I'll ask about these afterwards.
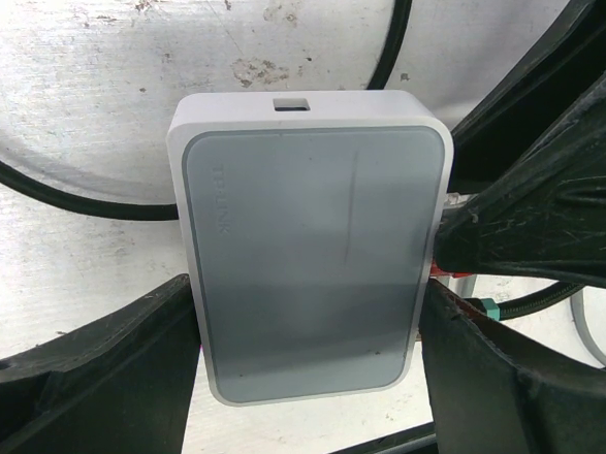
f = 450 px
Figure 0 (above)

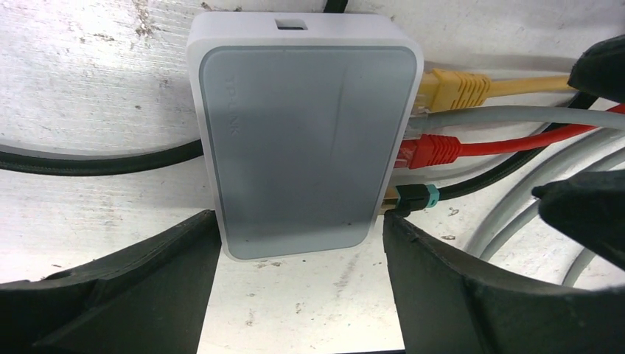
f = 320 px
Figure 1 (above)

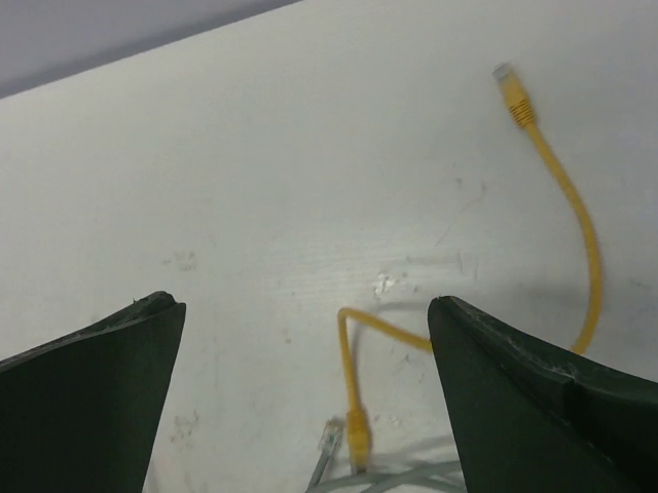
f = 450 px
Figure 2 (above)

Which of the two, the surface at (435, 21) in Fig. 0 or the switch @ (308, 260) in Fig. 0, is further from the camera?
the surface at (435, 21) in Fig. 0
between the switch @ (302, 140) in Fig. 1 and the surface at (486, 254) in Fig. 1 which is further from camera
the surface at (486, 254) in Fig. 1
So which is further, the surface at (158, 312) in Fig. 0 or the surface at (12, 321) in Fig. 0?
the surface at (12, 321) in Fig. 0
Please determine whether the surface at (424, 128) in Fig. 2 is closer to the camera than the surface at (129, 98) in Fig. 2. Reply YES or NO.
YES
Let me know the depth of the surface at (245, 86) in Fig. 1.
9 cm
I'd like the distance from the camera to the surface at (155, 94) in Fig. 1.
12 cm
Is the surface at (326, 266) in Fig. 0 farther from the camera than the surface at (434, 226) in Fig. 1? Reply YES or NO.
NO
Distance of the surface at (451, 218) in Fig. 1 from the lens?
19 cm
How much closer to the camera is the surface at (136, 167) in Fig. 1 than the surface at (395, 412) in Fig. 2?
18 cm
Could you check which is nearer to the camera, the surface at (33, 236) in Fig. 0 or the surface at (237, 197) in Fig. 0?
the surface at (237, 197) in Fig. 0
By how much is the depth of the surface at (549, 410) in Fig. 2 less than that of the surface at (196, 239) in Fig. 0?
4 cm
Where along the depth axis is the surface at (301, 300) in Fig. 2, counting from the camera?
35 cm
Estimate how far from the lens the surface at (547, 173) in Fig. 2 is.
29 cm
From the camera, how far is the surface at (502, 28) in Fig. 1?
12 cm
